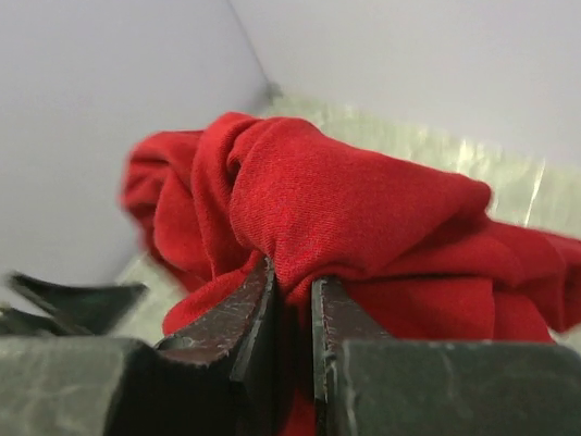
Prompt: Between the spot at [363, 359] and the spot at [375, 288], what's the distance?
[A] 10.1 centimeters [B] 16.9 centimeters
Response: A

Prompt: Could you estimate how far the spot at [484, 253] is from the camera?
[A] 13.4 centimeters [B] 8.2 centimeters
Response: A

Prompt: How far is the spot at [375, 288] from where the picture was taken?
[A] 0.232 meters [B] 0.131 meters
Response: B

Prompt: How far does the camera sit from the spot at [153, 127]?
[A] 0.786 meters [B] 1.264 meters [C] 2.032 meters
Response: A

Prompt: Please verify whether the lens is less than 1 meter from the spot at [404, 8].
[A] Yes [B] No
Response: A

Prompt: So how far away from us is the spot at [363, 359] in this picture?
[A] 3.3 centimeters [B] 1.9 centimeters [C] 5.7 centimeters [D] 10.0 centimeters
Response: A

